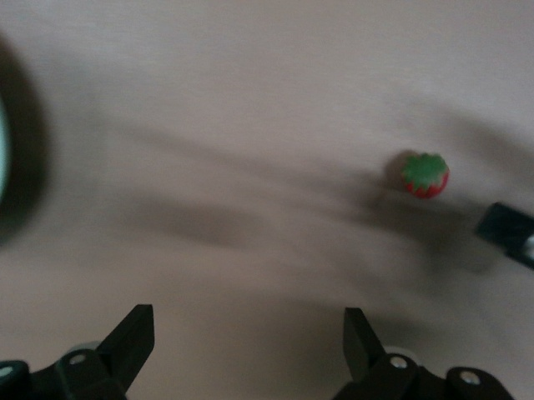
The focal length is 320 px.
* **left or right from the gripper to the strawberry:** right
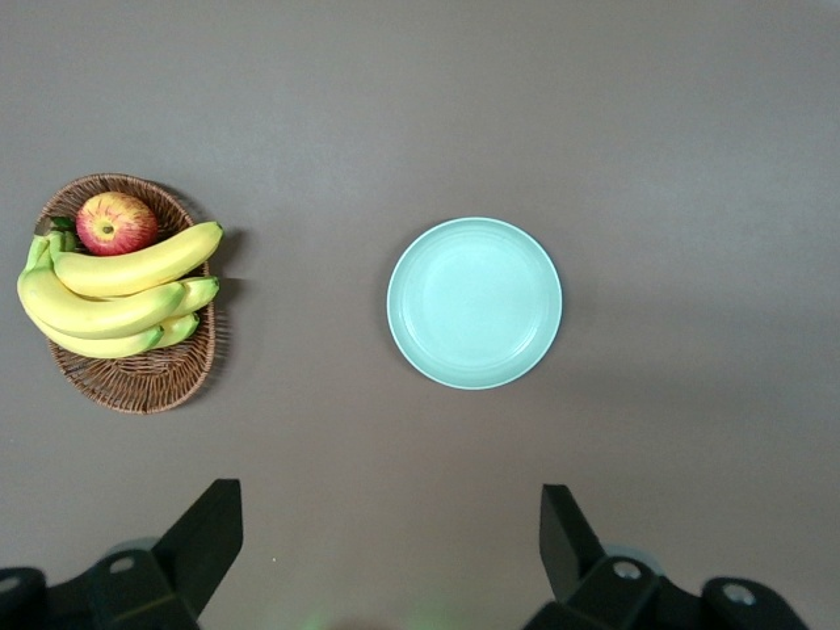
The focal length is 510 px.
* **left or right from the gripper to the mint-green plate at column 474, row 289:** right
